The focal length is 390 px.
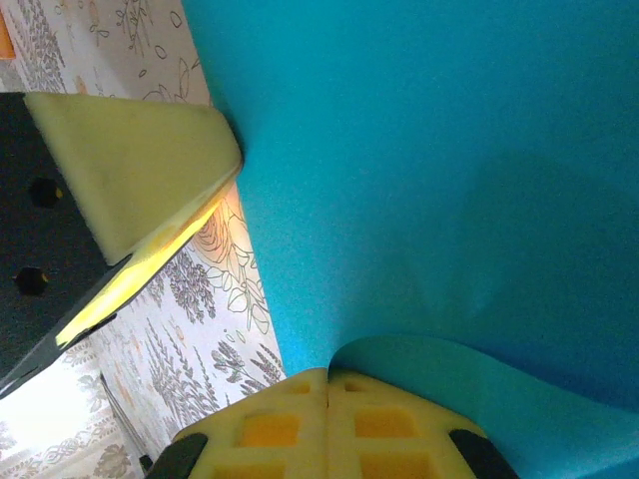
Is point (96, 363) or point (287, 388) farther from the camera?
point (96, 363)

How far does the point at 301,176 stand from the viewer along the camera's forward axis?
82mm

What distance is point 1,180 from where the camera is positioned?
0.230 ft

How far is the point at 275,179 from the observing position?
0.294 ft

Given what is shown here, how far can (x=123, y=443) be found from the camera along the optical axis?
2.227 feet

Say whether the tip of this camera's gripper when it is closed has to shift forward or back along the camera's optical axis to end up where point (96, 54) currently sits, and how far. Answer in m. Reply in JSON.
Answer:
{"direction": "forward", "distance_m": 0.065}

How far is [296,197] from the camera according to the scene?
86 millimetres

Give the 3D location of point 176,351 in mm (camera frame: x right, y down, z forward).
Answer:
(-79, 61, 211)

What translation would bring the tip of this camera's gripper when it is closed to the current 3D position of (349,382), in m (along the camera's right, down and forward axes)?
(0.005, -0.005, -0.011)

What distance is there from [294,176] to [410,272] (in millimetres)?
33

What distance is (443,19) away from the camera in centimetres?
5.0

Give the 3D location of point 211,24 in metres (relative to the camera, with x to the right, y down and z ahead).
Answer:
(-0.026, -0.050, 0.090)

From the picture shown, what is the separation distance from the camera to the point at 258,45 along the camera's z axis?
0.263ft

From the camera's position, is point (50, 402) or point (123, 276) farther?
point (50, 402)

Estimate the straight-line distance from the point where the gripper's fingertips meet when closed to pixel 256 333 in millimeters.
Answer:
40

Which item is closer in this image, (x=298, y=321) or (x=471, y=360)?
(x=471, y=360)

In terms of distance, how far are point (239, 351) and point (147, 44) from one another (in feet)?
0.349

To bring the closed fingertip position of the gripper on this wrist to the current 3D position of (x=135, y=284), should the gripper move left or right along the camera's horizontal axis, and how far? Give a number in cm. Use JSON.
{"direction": "left", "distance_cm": 5.0}

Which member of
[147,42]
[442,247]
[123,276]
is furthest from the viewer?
[147,42]

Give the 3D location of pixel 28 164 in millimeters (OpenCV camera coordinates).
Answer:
(-54, -14, 70)

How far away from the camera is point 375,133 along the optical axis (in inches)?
2.50

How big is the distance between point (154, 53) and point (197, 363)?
0.444 ft

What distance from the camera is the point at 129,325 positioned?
289 mm

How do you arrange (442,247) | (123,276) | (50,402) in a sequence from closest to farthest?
(442,247) → (123,276) → (50,402)

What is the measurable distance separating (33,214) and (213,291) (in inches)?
2.99

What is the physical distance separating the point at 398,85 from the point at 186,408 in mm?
236

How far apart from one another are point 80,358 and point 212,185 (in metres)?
0.680
